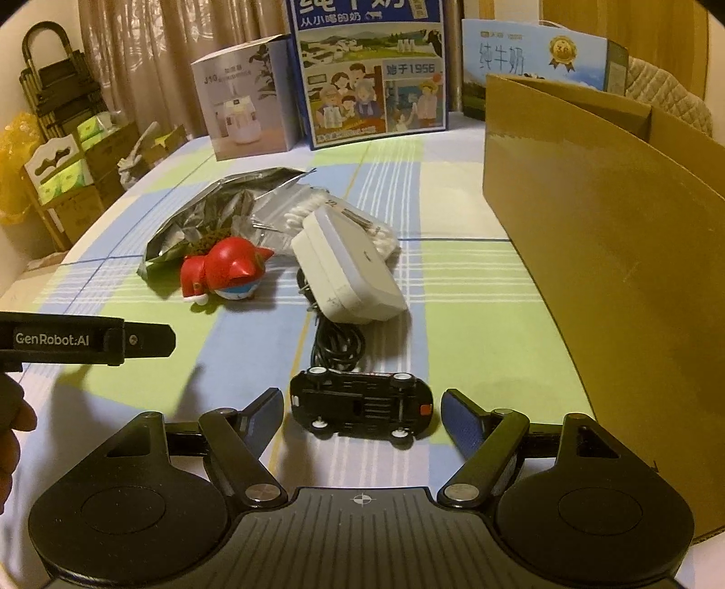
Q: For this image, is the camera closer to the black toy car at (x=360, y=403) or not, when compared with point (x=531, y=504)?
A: nope
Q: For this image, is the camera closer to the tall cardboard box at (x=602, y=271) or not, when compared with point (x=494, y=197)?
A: yep
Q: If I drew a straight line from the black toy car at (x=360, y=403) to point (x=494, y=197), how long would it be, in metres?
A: 0.238 m
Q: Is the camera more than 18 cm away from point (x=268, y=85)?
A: yep
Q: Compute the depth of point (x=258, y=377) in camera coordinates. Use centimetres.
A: 19.3 cm
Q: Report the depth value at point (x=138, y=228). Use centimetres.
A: 36.6 cm
